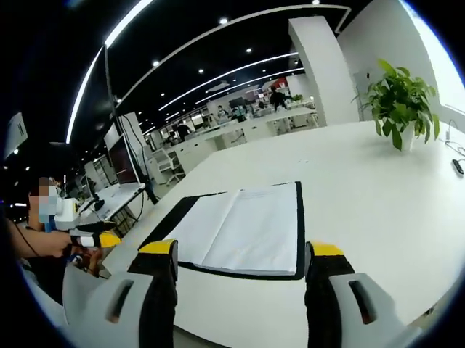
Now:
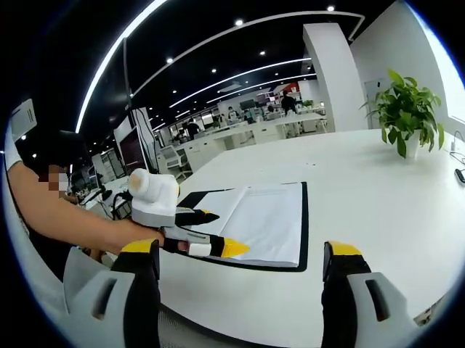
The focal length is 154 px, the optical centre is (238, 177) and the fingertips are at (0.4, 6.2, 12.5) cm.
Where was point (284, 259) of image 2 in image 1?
[281, 267]
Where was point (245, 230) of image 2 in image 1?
[240, 237]
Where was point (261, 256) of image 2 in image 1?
[257, 264]
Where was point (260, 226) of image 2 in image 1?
[255, 232]
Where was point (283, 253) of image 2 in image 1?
[280, 260]
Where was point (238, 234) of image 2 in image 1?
[232, 242]
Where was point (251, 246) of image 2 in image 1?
[246, 255]
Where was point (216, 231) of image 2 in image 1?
[209, 239]
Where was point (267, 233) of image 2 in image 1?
[262, 240]
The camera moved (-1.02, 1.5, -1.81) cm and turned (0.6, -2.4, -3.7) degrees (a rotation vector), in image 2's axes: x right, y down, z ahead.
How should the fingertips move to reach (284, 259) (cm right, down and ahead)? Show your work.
In image 1: (281, 267)
Lens distortion: too large to triangulate
Estimated depth ≈ 23.2 cm
Right of the camera ≈ 8.1 cm
Down from the camera ≈ 14.4 cm
Offset = (right, down, depth) - fingertips = (8.1, 14.4, 23.2) - (0.4, 6.2, 12.5) = (7.7, 8.2, 10.7) cm
Would closing now pinch that exact spot? no
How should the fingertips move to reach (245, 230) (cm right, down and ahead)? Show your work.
In image 1: (240, 237)
Lens distortion: small
Without the rotation = (240, 237) rotated by (-0.6, 2.4, 3.7) degrees = (243, 239)
Shift in y = 239 - 230 = 9 px, too small to triangulate
Estimated depth ≈ 33.8 cm
Right of the camera ≈ 1.7 cm
Down from the camera ≈ 12.2 cm
Offset = (right, down, depth) - fingertips = (1.7, 12.2, 33.8) - (0.4, 6.2, 12.5) = (1.3, 6.0, 21.3) cm
Would closing now pinch that exact spot? no
